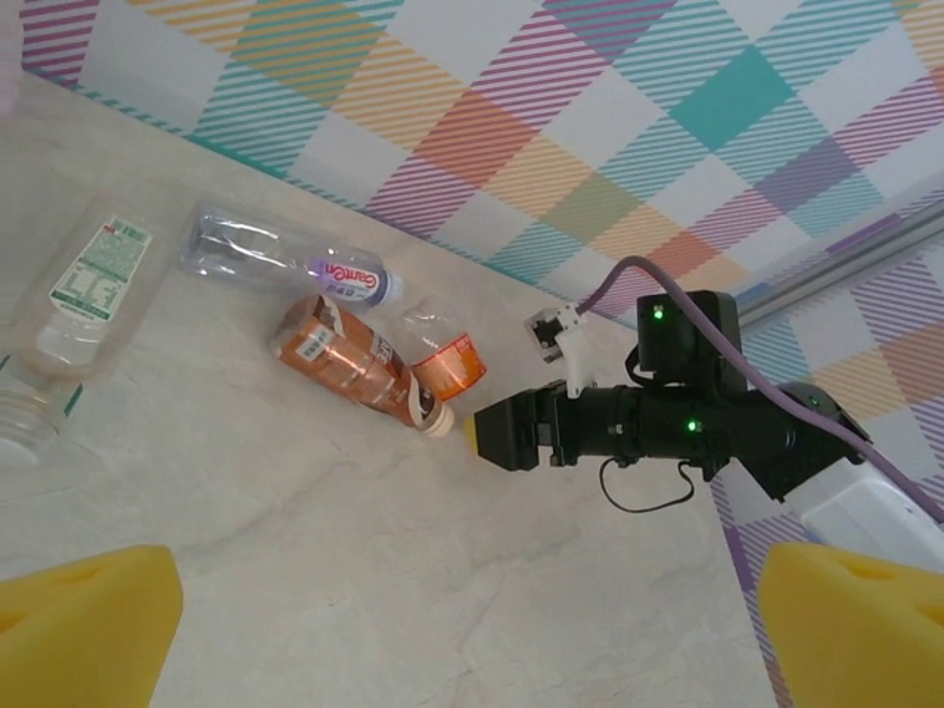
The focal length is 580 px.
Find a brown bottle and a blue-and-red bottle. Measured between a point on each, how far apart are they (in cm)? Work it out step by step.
Brown bottle: at (341, 350), depth ≈ 42.2 cm
Blue-and-red bottle: at (279, 261), depth ≈ 44.3 cm
Offset in the image plane ≈ 8.6 cm
Depth offset = 44.3 - 42.2 = 2.1 cm
Straight-line distance = √(offset in the image plane² + depth offset²) = √(8.6² + 2.1²) = 8.9 cm
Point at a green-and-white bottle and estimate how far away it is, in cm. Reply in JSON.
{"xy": [87, 288], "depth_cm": 32.3}
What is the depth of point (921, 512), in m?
0.34
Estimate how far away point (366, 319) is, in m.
0.53
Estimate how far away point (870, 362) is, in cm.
76.6
